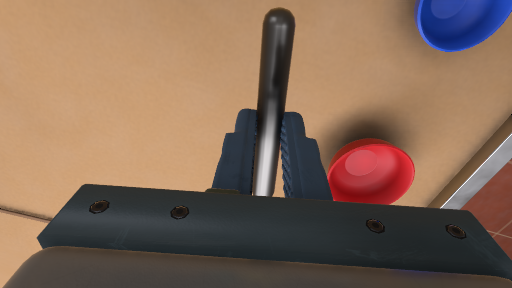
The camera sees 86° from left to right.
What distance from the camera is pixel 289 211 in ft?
0.241

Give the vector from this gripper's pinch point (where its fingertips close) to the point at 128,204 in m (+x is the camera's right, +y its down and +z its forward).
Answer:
(-0.041, 0.027, -0.091)

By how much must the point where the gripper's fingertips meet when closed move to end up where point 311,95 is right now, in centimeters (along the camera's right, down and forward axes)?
(6.2, -5.0, 18.2)

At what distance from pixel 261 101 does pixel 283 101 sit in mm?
12

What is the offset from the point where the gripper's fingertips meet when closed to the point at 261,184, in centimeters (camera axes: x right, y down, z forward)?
(-0.4, 3.7, 1.4)

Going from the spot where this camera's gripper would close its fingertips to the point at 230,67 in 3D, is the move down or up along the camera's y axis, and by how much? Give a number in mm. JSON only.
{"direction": "up", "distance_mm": 80}

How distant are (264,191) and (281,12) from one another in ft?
0.349

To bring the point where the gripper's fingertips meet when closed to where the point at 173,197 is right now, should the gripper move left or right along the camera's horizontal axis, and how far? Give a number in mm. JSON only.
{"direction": "left", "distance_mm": 30}

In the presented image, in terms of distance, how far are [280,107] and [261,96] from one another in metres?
0.012

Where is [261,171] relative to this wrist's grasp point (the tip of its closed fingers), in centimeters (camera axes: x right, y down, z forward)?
(-0.4, 2.8, 0.9)

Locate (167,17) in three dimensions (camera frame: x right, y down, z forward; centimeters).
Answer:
(-9.7, -13.9, 30.4)

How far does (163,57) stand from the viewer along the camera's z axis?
0.327 m

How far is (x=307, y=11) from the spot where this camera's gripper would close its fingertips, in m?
0.192

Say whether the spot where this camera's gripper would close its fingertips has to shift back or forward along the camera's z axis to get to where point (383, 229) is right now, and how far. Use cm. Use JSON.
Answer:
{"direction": "back", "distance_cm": 9.3}

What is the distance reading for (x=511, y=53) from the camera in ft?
1.017

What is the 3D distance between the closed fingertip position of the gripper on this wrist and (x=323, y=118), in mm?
215

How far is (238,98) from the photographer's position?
35.1cm

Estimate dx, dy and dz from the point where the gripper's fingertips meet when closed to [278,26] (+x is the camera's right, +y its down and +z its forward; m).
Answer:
(0.003, -0.043, -0.036)

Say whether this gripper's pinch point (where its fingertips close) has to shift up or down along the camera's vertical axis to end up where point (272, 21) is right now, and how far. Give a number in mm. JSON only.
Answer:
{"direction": "up", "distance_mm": 45}

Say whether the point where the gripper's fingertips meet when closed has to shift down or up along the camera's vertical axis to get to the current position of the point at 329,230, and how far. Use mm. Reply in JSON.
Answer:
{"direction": "down", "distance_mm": 33}
